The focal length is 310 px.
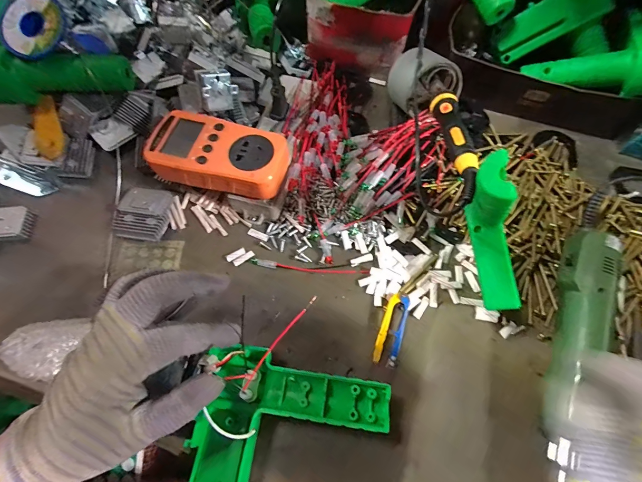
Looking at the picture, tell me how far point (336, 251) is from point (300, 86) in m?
0.21

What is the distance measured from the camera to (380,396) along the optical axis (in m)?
0.24

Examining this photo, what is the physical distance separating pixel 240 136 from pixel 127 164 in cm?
13.8

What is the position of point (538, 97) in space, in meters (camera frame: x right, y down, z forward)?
(0.270, -0.178, 0.385)

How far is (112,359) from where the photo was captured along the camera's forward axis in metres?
0.19

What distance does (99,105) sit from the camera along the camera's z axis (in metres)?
0.34

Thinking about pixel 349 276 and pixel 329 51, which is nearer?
pixel 349 276

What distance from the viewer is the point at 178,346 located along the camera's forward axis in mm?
201

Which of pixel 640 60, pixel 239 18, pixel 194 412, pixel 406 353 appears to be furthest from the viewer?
pixel 239 18

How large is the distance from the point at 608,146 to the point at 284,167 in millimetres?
417

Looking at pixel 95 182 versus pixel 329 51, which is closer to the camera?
pixel 95 182

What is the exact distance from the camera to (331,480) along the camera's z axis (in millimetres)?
247

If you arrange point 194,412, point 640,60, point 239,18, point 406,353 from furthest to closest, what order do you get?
point 239,18
point 640,60
point 406,353
point 194,412

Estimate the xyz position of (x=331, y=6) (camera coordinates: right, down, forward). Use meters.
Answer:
(0.013, -0.273, 0.362)

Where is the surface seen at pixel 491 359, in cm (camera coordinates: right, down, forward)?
(15.7, 11.0, 28.7)

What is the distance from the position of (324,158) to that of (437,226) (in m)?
0.14

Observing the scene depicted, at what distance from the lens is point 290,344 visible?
11.13 inches

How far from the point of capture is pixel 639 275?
320mm

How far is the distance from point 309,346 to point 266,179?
6.18 inches

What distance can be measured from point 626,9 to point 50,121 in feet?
2.15

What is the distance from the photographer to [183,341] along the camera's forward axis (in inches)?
8.00

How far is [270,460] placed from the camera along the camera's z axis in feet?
0.81

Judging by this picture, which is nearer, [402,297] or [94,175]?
[402,297]
